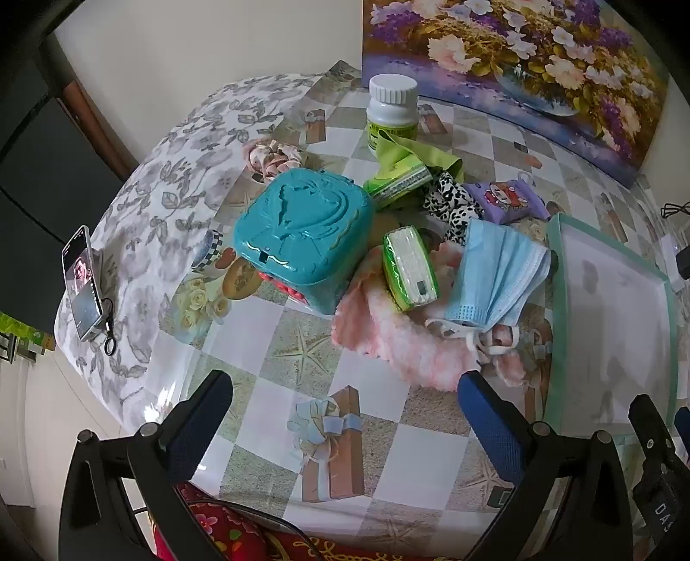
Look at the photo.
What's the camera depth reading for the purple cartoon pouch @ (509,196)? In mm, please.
~226 millimeters
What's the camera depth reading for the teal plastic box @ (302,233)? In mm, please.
~155 millimeters
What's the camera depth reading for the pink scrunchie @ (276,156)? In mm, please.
~274 millimeters
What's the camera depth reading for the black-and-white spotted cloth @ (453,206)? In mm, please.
~208 millimeters
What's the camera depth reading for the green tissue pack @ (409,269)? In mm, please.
~152 millimeters
